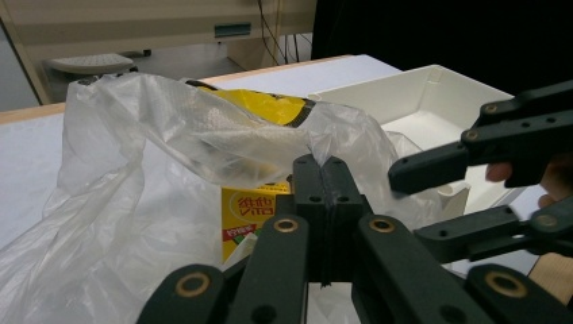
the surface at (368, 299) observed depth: 7.1 cm.
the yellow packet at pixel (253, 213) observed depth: 19.0 cm.
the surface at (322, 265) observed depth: 8.3 cm.
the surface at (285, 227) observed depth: 7.3 cm.
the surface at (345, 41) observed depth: 143.4 cm.
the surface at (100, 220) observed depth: 24.6 cm.
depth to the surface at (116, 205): 25.9 cm.
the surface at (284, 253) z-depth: 6.1 cm.
